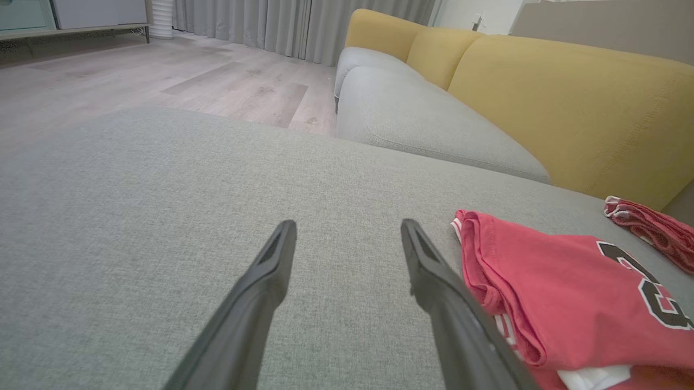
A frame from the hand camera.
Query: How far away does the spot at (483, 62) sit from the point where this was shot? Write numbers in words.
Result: one thousand two hundred thirty-eight millimetres
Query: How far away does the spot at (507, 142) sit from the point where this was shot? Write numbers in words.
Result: seven hundred fifty-four millimetres
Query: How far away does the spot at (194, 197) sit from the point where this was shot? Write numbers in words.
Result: two hundred thirty-nine millimetres
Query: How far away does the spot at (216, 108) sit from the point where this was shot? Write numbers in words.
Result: one thousand four hundred millimetres
